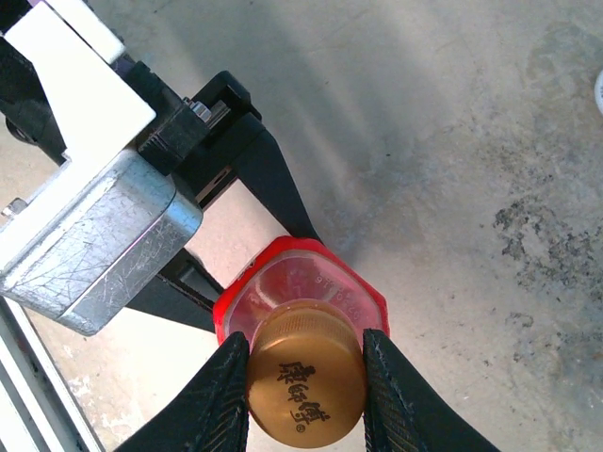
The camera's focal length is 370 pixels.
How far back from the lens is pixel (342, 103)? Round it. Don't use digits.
Twelve inches
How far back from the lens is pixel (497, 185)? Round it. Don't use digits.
Twelve inches
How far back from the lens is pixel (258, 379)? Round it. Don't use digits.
Three inches
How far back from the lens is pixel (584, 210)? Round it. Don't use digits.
Twelve inches
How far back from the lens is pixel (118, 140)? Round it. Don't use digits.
Three inches
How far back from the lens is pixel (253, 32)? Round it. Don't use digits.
Twelve inches
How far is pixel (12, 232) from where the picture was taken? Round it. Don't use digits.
Three inches
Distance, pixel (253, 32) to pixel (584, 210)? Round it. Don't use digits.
Thirteen inches
